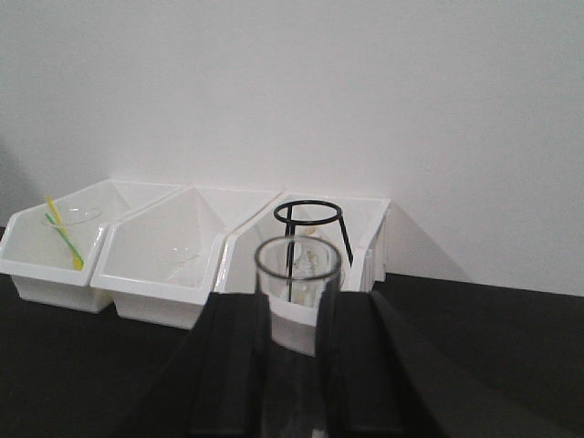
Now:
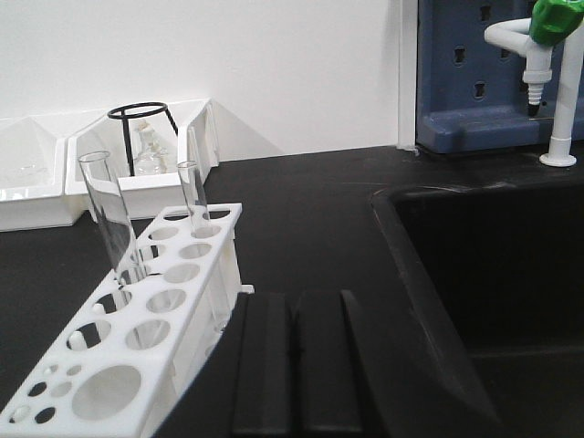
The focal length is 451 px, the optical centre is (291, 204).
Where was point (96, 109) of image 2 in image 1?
[262, 190]
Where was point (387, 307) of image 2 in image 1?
out of view
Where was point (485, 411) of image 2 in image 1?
out of view
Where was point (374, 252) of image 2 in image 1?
out of view
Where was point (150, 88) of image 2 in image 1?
[323, 176]
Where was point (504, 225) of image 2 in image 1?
out of view
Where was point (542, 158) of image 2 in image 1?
out of view
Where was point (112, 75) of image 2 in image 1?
[286, 158]
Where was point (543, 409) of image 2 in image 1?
out of view
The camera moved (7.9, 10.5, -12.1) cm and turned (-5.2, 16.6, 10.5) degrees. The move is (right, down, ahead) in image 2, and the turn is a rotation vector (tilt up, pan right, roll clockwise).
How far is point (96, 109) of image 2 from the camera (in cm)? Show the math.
Same point in image 1: (262, 190)
Lens distortion: small
Without the rotation = (262, 190) rotated by (5.2, -16.6, -10.5) degrees = (118, 165)
Disparity in y = 165 − 109 = 56 px
Pixels from centre = 165 − 204 = -39 px
Depth = (focal length × move down − pixels from centre × move ahead) ÷ disparity = (451 × 10.5 − (-39) × (-12.1)) ÷ 56 = (4735.5 − 471.9) ÷ 56 = 4263.6 ÷ 56 = 76.1 cm
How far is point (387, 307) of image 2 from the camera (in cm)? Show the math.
Same point in image 1: out of view, so can't triangulate
Depth by eye ≈ 38.8 cm
